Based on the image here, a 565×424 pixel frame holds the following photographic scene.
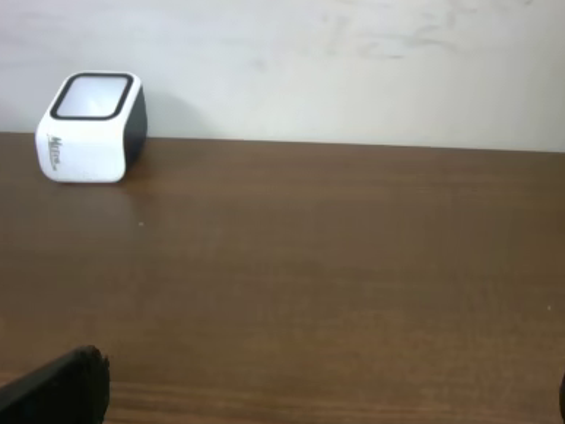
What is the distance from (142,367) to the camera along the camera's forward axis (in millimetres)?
319

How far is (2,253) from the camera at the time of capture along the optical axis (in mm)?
432

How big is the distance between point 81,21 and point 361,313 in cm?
48.7

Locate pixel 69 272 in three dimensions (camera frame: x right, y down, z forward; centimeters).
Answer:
(-17.2, 4.9, 40.7)

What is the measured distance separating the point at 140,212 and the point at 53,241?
81 millimetres

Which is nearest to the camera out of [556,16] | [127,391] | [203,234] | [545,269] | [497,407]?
[497,407]

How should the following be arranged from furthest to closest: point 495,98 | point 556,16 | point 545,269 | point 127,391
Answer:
point 495,98
point 556,16
point 545,269
point 127,391

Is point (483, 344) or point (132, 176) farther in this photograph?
point (132, 176)

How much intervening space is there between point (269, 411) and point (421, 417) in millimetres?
90

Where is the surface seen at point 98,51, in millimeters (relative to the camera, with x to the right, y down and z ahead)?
(-225, -198, 605)

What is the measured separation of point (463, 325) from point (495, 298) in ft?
0.149

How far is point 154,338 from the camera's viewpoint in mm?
340

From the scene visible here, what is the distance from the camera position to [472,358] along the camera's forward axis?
12.26 inches

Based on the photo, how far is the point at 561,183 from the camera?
1.733ft

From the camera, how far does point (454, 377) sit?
0.299 metres

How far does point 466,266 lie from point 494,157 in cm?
25.4

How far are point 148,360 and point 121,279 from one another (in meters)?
0.094

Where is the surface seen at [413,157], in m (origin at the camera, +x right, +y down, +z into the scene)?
(0.169, -0.070, 0.592)

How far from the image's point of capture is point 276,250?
425 mm

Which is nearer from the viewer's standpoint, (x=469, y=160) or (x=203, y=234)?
(x=203, y=234)

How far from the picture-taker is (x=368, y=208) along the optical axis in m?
0.485

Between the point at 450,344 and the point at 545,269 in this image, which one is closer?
the point at 450,344

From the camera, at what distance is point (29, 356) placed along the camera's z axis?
0.331 metres
